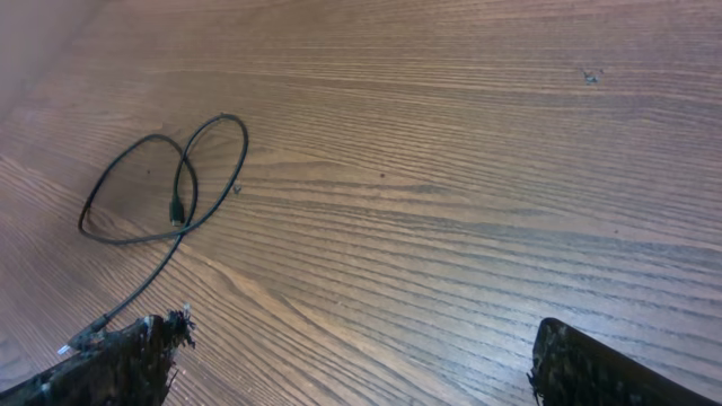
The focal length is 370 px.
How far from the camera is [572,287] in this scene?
0.700 ft

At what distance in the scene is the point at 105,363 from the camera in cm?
6.8

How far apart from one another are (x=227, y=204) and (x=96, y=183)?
0.232 metres

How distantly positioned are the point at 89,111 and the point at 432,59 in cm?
53.5

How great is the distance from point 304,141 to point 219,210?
10.5 centimetres

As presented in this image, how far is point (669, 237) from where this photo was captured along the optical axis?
8.13 inches

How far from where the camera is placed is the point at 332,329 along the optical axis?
25.6cm

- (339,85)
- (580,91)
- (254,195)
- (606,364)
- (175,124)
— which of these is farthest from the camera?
(175,124)

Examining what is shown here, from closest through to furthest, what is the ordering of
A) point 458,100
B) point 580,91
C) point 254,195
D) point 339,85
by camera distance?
point 580,91
point 458,100
point 254,195
point 339,85

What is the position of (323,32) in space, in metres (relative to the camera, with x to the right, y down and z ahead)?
(-0.040, -0.197, 0.425)

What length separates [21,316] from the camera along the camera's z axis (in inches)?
15.46

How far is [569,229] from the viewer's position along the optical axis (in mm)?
229

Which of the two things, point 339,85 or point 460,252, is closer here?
point 460,252

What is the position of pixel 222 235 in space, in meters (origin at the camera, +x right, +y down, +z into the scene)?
(-0.124, 0.031, 0.336)

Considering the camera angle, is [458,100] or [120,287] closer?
[458,100]

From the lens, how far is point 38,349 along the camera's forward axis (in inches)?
14.11

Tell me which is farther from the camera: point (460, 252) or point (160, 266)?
point (160, 266)

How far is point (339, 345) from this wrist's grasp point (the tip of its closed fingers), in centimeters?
16.8

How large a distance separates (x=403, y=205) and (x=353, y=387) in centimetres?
13.0

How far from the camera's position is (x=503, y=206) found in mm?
251

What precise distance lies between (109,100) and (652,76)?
661 mm

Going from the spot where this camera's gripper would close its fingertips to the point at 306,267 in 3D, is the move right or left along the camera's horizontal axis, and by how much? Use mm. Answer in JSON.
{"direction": "left", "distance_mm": 40}

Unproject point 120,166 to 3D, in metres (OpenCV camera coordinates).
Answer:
(-0.298, -0.044, 0.455)

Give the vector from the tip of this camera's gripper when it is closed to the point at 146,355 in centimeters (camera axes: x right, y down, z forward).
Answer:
(-4.6, -0.1, -1.5)

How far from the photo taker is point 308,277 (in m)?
0.282

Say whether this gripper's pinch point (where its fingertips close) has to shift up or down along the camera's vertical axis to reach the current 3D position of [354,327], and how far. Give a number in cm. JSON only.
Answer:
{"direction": "down", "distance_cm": 5.2}

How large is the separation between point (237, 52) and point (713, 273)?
1.657 feet
